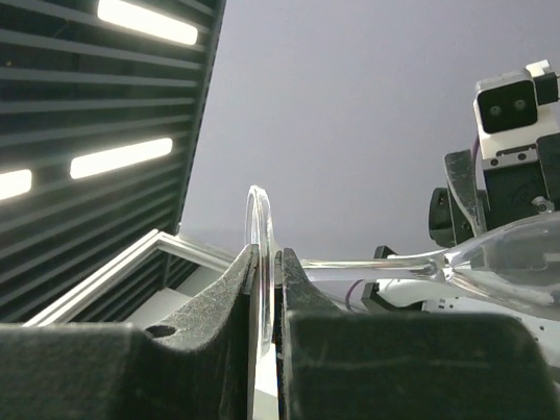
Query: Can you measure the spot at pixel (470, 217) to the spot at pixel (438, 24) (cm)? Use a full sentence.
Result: The direct distance between the spot at pixel (470, 217) and the spot at pixel (438, 24) works out to 57.1 centimetres.
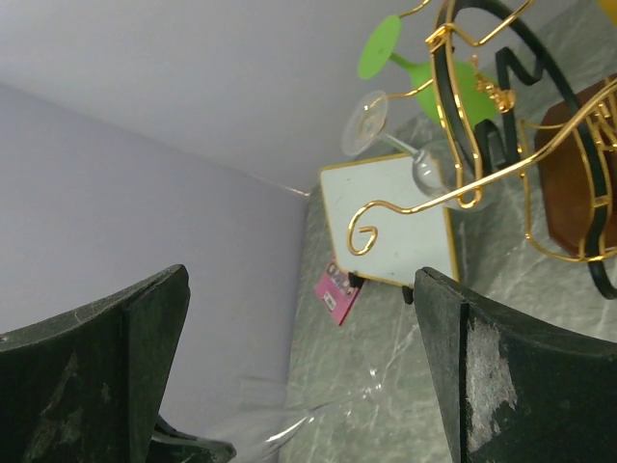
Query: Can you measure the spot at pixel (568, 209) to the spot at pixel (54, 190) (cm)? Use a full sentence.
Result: The direct distance between the spot at pixel (568, 209) and the spot at pixel (54, 190) works out to 90.5 centimetres.
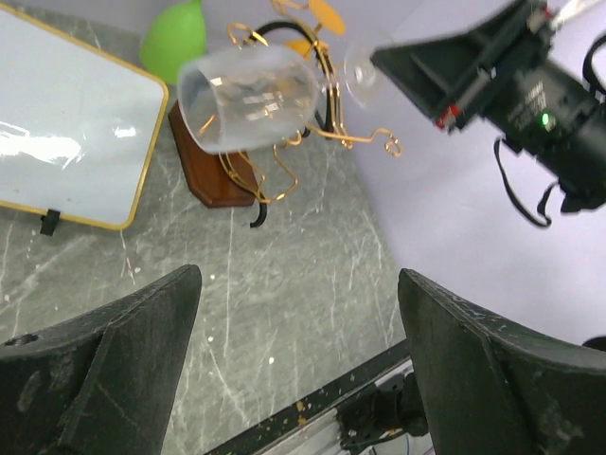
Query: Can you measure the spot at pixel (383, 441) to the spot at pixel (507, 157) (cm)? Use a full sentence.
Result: The direct distance between the spot at pixel (383, 441) and the spot at pixel (507, 157) works out to 57.9 centimetres.
